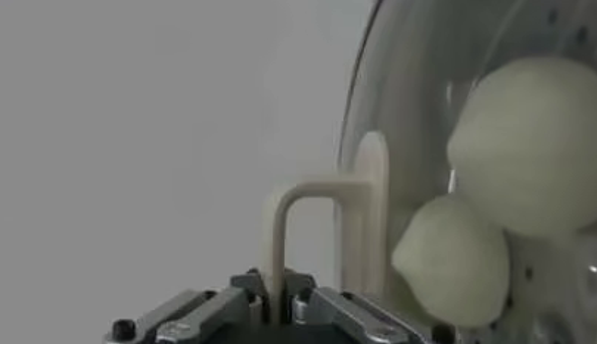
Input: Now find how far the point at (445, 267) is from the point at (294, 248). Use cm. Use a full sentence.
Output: The point at (445, 267) lies at a distance from the point at (294, 248) of about 27.9 cm.
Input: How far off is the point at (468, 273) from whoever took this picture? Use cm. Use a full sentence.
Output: The camera is separated from the point at (468, 273) by 25.4 cm.
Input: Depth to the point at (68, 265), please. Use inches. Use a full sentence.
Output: The range from the camera to the point at (68, 265) is 18.7 in.
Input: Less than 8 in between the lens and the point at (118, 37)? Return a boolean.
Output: False
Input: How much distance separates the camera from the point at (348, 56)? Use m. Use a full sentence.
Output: The camera is separated from the point at (348, 56) by 0.510 m.
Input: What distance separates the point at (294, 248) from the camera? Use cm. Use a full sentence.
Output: The camera is separated from the point at (294, 248) by 52.1 cm.
